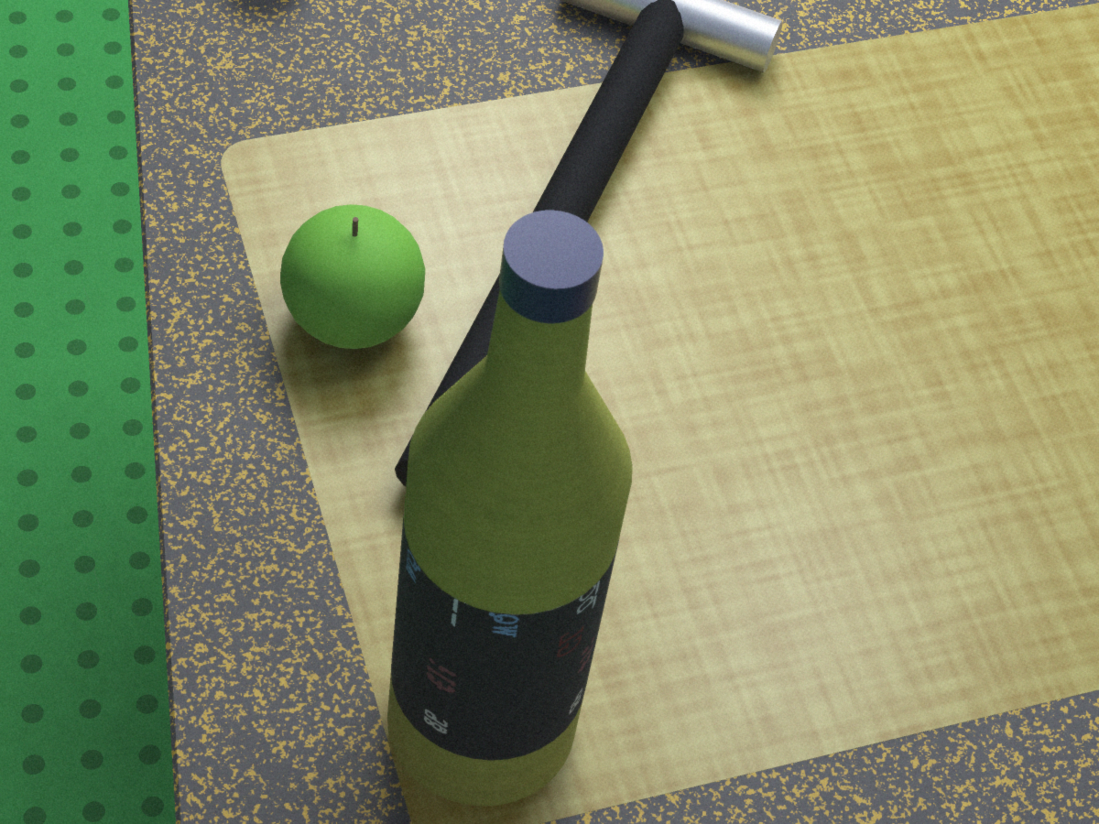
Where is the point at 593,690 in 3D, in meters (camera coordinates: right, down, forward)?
(0.018, 0.114, 0.953)

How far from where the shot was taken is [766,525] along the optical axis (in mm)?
1008

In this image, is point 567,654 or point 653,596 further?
point 653,596

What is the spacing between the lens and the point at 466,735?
34.36 inches

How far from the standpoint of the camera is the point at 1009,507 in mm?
1025

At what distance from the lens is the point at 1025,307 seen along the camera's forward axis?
1092mm

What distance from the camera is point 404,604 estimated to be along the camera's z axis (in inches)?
33.06

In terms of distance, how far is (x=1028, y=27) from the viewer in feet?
3.93

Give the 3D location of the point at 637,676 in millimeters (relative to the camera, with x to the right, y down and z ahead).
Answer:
(36, 108, 959)

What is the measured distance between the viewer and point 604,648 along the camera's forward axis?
96.5 centimetres

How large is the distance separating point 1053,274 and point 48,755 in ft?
2.64

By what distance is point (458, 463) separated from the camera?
2.491ft

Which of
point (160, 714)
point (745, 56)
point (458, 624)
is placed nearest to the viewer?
point (458, 624)

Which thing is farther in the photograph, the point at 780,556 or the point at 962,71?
the point at 962,71

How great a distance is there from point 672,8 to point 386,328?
0.812 feet

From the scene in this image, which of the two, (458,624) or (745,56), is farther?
(745,56)

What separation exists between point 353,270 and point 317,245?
20 millimetres

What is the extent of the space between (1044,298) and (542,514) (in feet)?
1.38

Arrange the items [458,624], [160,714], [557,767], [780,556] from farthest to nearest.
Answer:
1. [160,714]
2. [780,556]
3. [557,767]
4. [458,624]

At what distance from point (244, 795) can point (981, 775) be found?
29.6 cm

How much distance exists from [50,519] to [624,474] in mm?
984

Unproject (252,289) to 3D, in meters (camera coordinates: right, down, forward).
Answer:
(-0.134, -0.055, 1.055)

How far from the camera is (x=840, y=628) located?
982mm
